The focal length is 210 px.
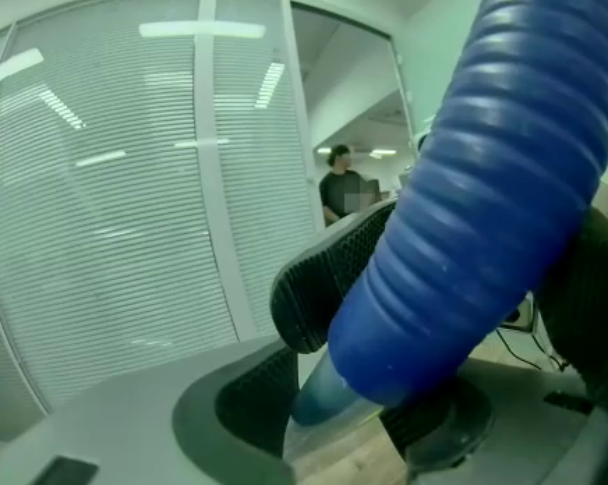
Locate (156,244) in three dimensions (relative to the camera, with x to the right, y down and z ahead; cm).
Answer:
(-60.1, 1.4, 78.7)

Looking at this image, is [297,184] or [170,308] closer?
[170,308]

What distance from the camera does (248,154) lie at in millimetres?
903

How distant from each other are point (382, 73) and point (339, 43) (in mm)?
1082

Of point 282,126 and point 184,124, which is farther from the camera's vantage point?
point 282,126

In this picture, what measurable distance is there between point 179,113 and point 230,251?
25.48 inches

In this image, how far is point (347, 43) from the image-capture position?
82.68 inches

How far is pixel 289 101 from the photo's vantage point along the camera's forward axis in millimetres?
949

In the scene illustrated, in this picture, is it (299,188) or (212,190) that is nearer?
(212,190)

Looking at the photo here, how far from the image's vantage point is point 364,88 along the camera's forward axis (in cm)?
219.9

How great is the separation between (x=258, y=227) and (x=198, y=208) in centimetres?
27.0

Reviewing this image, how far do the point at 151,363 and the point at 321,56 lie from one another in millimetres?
4192

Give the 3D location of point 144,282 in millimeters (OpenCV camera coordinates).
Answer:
(-660, 168, 775)

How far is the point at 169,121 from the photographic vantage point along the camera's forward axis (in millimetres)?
758

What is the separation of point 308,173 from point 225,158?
402 mm

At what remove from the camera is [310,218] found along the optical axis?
1041 millimetres

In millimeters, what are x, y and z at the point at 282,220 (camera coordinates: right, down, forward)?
(-102, -101, 988)

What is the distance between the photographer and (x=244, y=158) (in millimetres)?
898

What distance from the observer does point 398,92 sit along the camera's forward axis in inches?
72.82

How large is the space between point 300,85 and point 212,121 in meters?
0.51

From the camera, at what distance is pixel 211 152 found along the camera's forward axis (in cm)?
83.5
